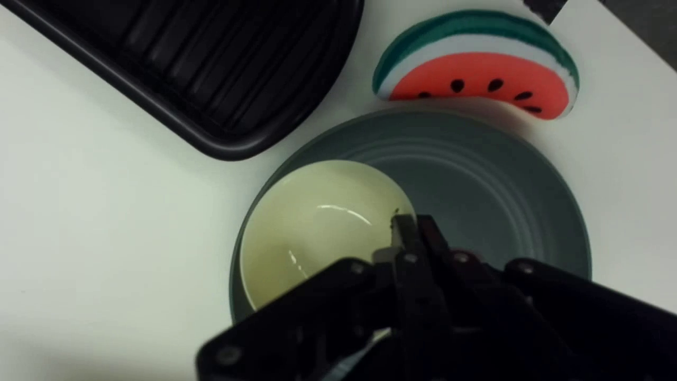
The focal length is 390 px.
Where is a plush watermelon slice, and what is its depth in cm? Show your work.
Location: (476, 53)
Opposite edges: (387, 48), (577, 72)
Size in pixels = √((577 - 387)² + (72 - 48)²) = 192 px
Actual size ≈ 12.0 cm
Depth = focal length · actual size / size in pixels = 390 · 12.0 / 192 = 24.4 cm
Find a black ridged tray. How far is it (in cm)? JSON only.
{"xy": [226, 65], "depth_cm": 26.9}
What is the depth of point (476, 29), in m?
0.225
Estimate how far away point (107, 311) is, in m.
0.305
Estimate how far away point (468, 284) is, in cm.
10.8
